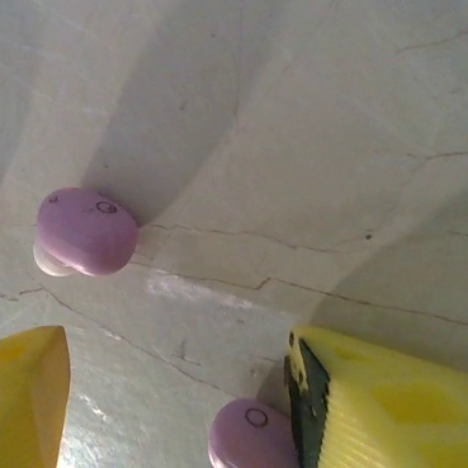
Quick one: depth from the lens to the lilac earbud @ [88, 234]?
9.5 centimeters, roughly.
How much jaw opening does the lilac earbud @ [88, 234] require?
Somewhere near 2.0 centimeters.
